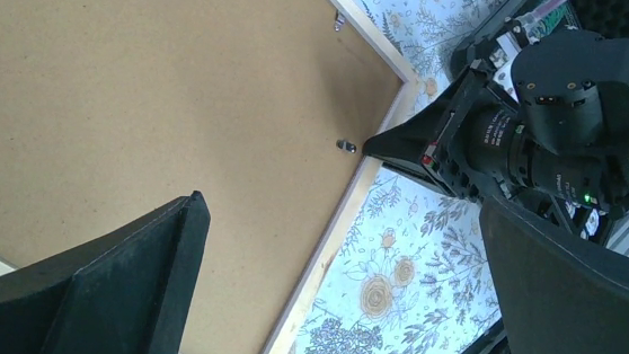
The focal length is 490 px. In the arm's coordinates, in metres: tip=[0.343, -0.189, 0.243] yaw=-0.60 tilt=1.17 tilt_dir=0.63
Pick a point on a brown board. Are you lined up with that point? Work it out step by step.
Brown board: pixel (116, 68)
Spot straight below the gripper: (133, 215)
Error right in the picture ~ -0.019 m
Error up in the picture ~ 0.099 m
Picture right, in the arm's axes = (cos(yaw), sin(yaw)) = (cos(-0.60), sin(-0.60)) = (0.825, -0.565)
Picture up, in the arm's axes = (-sin(yaw), cos(yaw)) = (0.565, 0.825)
Move = error right * picture right + error up * picture up = -0.019 * (0.825, -0.565) + 0.099 * (0.565, 0.825) = (0.040, 0.092) m
Target = tip + move = (0.343, -0.189) + (0.040, 0.092) = (0.383, -0.097) m
Distance to move = sqrt(0.040**2 + 0.092**2) = 0.100 m
Lined up (within 0.02 m)? 0.100 >= 0.02, so no
